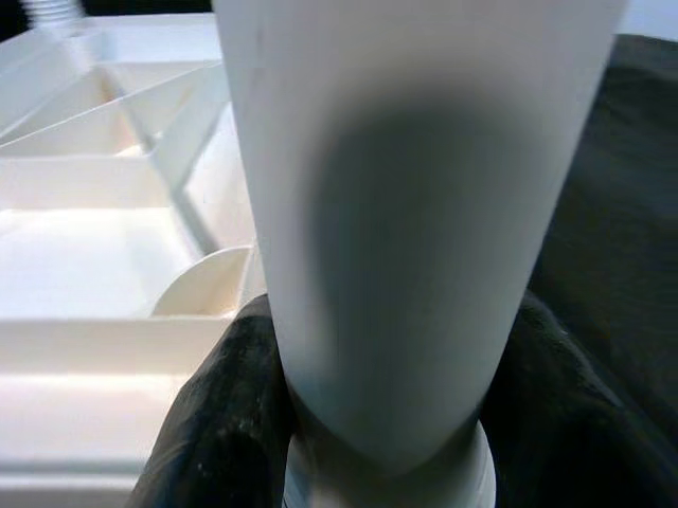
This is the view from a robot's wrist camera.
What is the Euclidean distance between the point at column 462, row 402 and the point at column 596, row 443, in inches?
approximately 0.7 in

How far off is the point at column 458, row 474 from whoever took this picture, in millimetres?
approximately 70 mm

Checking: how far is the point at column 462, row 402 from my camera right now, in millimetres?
approximately 60 mm

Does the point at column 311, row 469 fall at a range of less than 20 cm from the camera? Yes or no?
yes

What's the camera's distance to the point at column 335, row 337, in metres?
approximately 0.053 m

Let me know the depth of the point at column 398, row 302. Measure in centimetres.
approximately 5.0 cm

